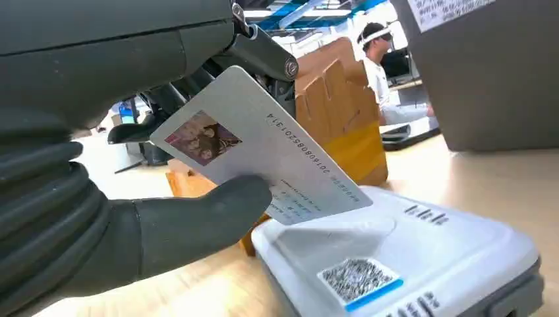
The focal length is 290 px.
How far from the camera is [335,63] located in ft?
0.728

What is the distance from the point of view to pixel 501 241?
0.302 ft

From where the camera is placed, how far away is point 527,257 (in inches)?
3.37

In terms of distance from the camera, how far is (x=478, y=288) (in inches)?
3.10

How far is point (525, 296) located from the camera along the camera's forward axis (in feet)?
0.271

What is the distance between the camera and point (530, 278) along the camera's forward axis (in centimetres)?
8.5
